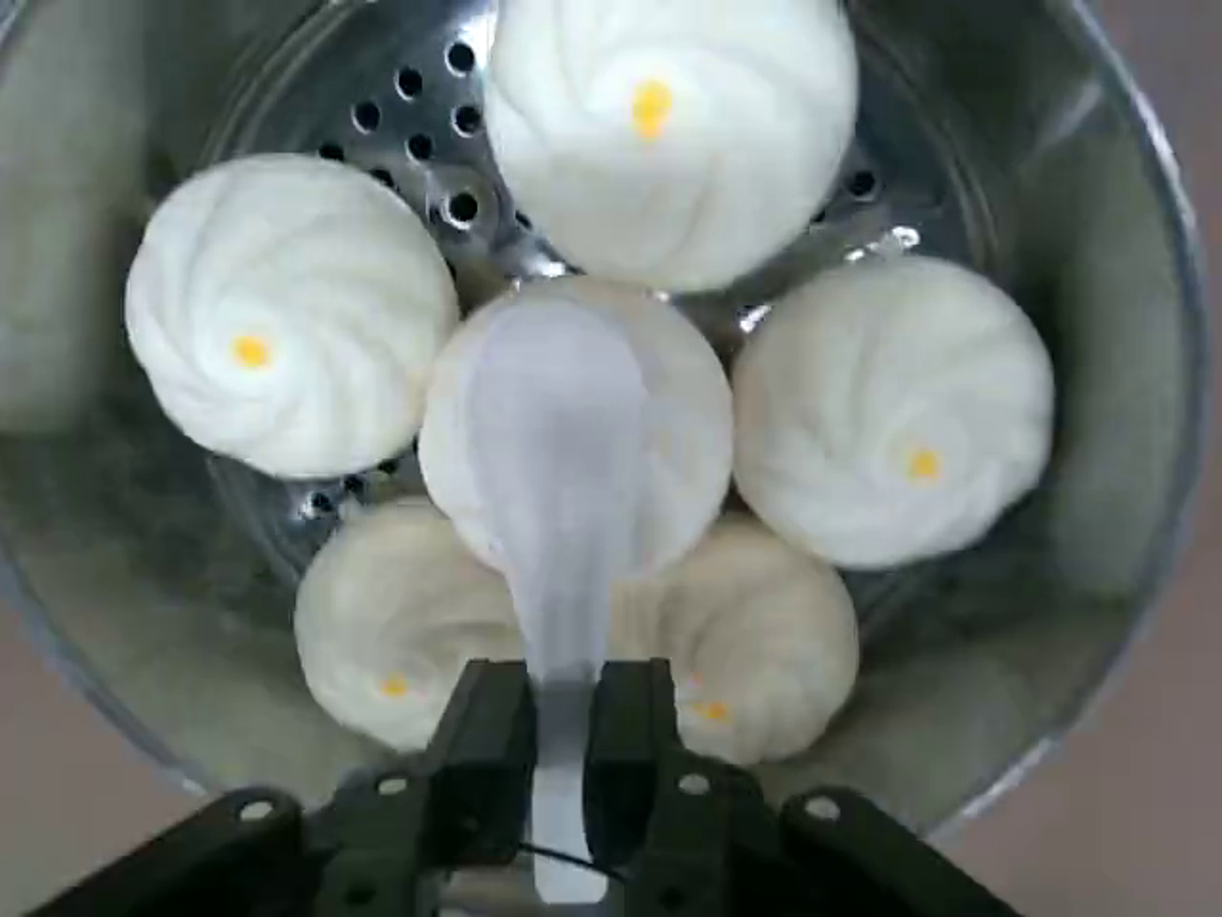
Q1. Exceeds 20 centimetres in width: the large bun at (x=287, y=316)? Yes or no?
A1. no

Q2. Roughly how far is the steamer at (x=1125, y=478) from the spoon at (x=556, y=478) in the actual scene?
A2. 11.7 centimetres

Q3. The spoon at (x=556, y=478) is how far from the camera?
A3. 14.1 centimetres

